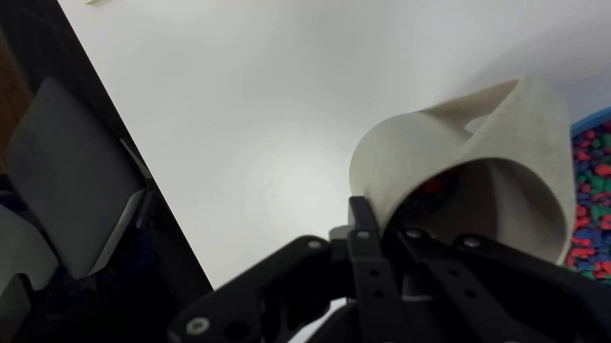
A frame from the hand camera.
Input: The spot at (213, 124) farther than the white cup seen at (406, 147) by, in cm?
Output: 27.0
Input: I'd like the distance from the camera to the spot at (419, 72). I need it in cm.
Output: 30.5
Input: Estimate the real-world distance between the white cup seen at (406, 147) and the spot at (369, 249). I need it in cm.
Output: 5.9
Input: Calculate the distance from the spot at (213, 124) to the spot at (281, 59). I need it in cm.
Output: 12.2
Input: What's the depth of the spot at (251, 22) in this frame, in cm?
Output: 37.5
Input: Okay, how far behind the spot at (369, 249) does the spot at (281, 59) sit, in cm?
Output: 24.9
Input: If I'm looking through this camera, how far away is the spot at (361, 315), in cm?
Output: 8.0
